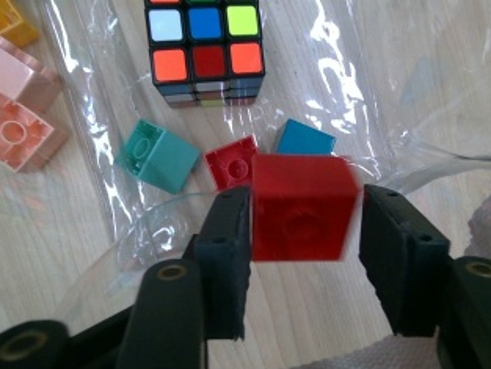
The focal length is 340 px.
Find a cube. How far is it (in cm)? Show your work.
Location: (157, 156)
Opposite edges: (127, 140), (187, 174)
Span in pixels = sqrt((187 - 127)^2 + (174 - 140)^2) = 69 px
Real span ≈ 4.1 cm
Depth = focal length * real span / span in pixels = 340 * 4.1 / 69 = 20.2 cm
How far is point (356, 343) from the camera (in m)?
0.25
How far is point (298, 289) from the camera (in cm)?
23.8
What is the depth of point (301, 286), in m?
0.24
